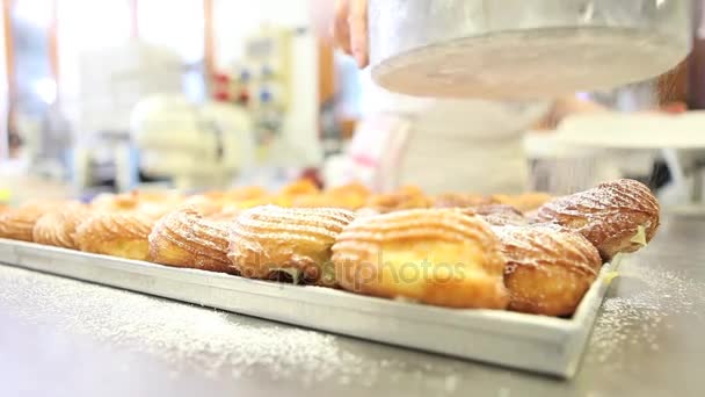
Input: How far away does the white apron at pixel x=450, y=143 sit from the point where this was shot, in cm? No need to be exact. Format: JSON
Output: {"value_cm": 148}
